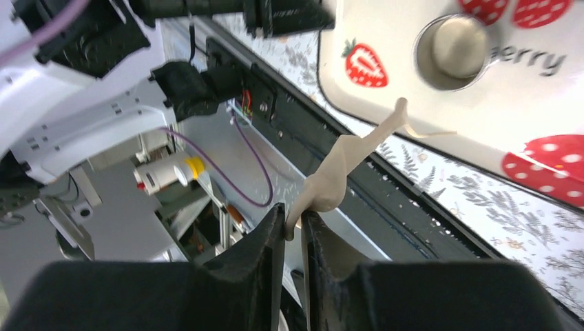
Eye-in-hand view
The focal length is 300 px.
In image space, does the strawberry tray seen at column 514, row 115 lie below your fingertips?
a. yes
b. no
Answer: b.
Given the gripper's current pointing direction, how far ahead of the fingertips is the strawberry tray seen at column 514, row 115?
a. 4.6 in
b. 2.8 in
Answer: a.
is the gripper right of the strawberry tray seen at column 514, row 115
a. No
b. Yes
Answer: a.
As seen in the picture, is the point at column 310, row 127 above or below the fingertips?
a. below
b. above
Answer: b.
